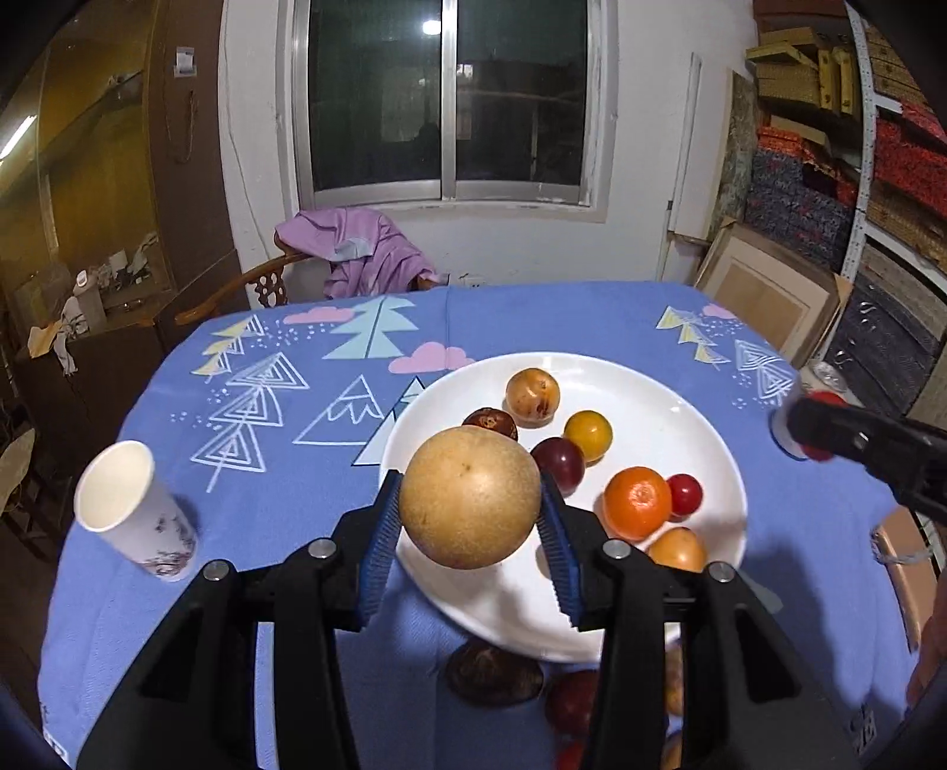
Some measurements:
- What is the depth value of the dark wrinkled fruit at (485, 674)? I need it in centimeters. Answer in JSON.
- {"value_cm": 13.6}
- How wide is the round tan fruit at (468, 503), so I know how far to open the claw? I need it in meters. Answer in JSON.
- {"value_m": 0.041}
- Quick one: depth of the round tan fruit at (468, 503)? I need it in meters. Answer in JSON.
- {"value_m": 0.095}
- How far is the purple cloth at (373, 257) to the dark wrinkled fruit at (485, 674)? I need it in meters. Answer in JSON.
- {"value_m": 0.933}
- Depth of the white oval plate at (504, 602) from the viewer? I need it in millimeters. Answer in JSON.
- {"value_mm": 176}
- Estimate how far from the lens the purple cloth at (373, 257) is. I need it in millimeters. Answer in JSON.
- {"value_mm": 891}
